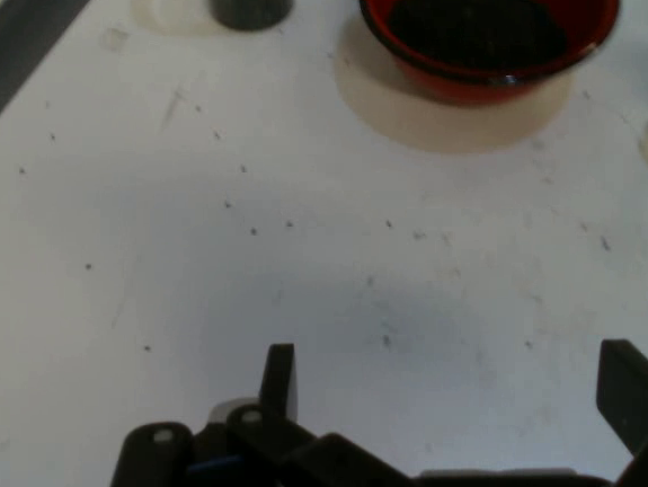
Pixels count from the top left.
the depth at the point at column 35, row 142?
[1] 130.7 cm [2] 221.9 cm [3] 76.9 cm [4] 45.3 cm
4

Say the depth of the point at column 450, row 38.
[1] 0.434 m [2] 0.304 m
1

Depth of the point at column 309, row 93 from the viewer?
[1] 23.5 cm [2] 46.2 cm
2

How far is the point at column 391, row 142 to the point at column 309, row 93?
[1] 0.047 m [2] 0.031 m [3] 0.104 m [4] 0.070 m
4

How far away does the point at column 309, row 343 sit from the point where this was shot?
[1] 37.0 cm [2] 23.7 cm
1

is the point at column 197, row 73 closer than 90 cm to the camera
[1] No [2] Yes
2

